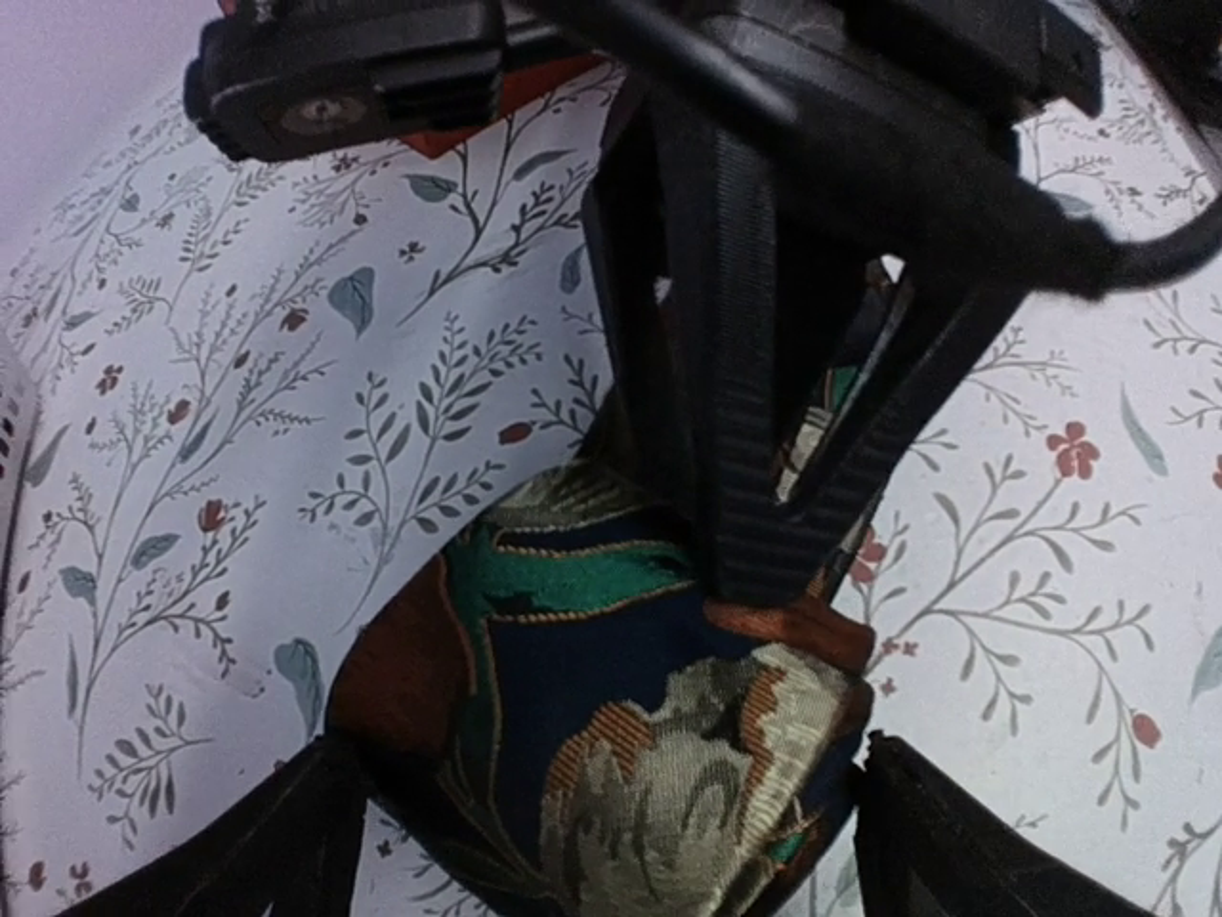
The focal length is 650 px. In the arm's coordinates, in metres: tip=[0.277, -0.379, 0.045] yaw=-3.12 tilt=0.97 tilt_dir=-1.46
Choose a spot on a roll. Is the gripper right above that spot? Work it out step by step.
Roll: pixel (631, 726)
Where the gripper would land: (607, 779)
Error right in the image ≈ 0.006 m
Error up in the image ≈ 0.007 m
Image right, in the arm's axes = (cos(yaw), sin(yaw)) = (cos(-3.12), sin(-3.12)) = (-1.000, -0.022)
Image up, in the arm's axes = (-sin(yaw), cos(yaw)) = (0.022, -1.000)
Move = error right × image right + error up × image up = 0.006 × (-1.000, -0.022) + 0.007 × (0.022, -1.000) = (-0.006, -0.007) m
Target = tip + move = (0.277, -0.379) + (-0.006, -0.007) = (0.271, -0.386) m
Length of the move = √((-0.006)² + (-0.007)²) = 0.009 m
Lined up (within 0.02 m)? 0.009 < 0.02, so yes
